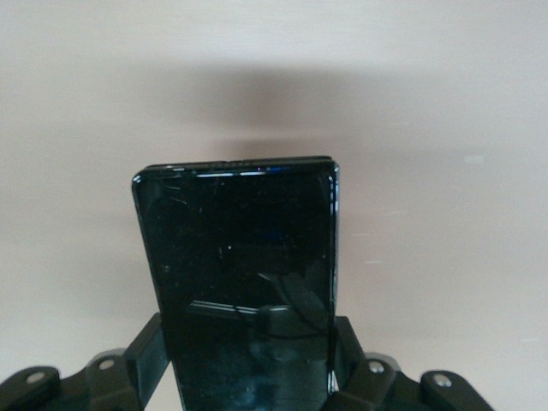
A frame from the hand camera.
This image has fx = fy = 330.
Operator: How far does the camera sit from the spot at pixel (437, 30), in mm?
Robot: Roughly 185 mm from the viewpoint.
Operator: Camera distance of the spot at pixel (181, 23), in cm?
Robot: Looks like 18.7 cm.
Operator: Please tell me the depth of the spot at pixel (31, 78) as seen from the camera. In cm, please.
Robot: The spot at pixel (31, 78) sits about 20.1 cm away.
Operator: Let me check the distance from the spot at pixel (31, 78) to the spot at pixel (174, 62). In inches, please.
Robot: Just about 3.5 in.
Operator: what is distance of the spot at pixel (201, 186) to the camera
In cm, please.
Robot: Close to 11.2 cm.
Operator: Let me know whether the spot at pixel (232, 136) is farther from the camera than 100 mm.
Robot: yes
